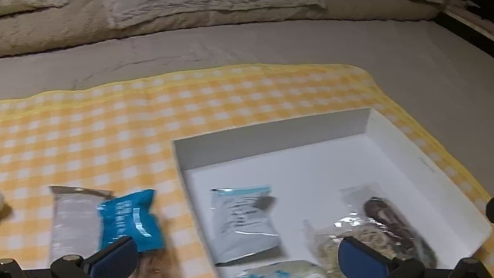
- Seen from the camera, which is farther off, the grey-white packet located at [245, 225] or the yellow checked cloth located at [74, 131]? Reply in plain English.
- My answer is the yellow checked cloth.
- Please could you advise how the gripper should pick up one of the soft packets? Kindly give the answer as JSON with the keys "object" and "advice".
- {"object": "blue packet", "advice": "Please pinch it gently by an edge and lift it slowly, so that the wrapping does not tear and the contents are not crushed."}
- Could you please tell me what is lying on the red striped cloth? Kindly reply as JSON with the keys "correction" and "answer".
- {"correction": "The cloth is yellow and white checked, not red striped.", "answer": "A shallow white box and several packets are lying on it."}
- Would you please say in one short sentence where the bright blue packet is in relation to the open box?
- The bright blue packet is next to the open box, on its left side.
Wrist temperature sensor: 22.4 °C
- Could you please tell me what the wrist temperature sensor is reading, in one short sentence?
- The wrist temperature sensor is reading 22.4 °C.
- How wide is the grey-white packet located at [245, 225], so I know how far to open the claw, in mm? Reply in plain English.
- It measures about 63 millimetres.
